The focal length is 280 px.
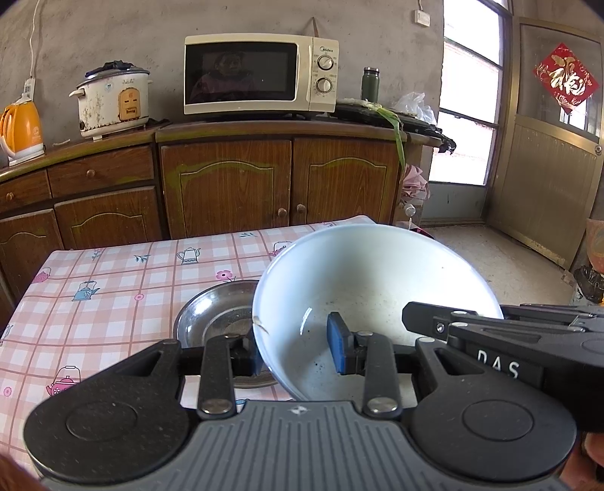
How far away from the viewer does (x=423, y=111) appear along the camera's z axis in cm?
107.8

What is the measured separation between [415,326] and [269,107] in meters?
0.773

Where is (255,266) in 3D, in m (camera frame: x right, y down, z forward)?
(-0.088, 0.017, 0.554)

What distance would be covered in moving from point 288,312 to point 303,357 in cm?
2.6

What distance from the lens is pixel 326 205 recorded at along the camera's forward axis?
34.24 inches

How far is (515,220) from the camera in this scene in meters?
1.756

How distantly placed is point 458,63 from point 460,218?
1.188 metres

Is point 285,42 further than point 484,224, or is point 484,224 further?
point 484,224

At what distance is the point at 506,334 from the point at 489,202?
2.438m

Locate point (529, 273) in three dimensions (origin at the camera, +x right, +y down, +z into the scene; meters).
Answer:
(1.509, 0.101, 1.408)

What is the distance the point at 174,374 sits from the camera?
2.91 inches

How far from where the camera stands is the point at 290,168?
0.778 metres

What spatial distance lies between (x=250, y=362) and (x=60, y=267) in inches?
26.35

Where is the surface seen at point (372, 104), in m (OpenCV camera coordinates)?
(0.235, -0.499, 0.801)

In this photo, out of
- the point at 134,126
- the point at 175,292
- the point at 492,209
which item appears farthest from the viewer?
the point at 492,209

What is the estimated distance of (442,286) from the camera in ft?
0.504

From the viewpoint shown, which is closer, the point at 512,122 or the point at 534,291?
the point at 534,291

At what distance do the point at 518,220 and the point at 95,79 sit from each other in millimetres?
2649

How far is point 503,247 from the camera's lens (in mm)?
1679

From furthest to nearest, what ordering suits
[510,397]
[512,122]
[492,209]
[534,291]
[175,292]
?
[492,209] > [512,122] > [534,291] > [175,292] > [510,397]

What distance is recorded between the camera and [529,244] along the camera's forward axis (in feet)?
5.491

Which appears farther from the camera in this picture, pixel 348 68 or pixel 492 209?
pixel 492 209

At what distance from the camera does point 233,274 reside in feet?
1.736
